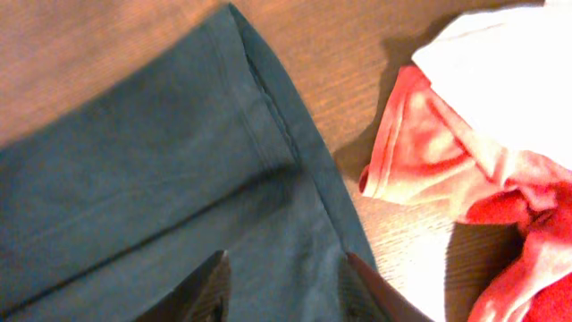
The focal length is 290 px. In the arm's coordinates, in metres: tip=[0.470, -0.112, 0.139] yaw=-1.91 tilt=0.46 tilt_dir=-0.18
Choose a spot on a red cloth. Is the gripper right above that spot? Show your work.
Red cloth: at (495, 184)
Going straight down, the gripper lands at: (298, 207)
Error right in the image ≈ 0.149 m
Error up in the image ≈ 0.021 m
Image right, in the arm's axes = (cos(yaw), sin(yaw)) = (cos(-1.91), sin(-1.91)) = (-0.333, -0.943)
Image up, in the arm's axes = (-sin(yaw), cos(yaw)) = (0.943, -0.333)
Move = error right · image right + error up · image up = 0.149 · (-0.333, -0.943) + 0.021 · (0.943, -0.333) = (-0.030, -0.147) m
Target = tip + move = (0.470, -0.112) + (-0.030, -0.147) = (0.440, -0.259) m
Length of the move = √((-0.030)² + (-0.147)²) = 0.150 m
Lined up (within 0.02 m)? 0.150 ≥ 0.02, so no
